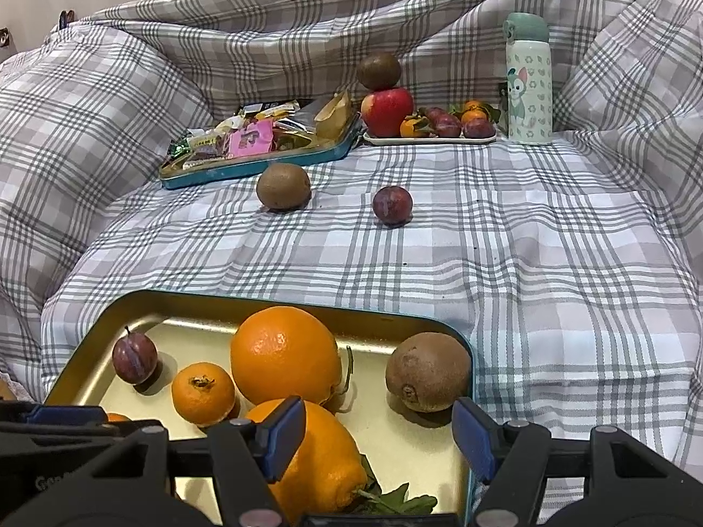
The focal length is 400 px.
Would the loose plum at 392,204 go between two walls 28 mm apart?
No.
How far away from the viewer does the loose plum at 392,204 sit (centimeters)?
It's roughly 35.9 cm from the lens.
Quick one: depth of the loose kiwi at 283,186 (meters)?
Its depth is about 0.406 m.
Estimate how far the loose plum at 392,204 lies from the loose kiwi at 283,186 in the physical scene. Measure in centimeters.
Roughly 12.8 cm in a straight line.
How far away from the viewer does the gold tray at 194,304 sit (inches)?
It's 12.3 in away.
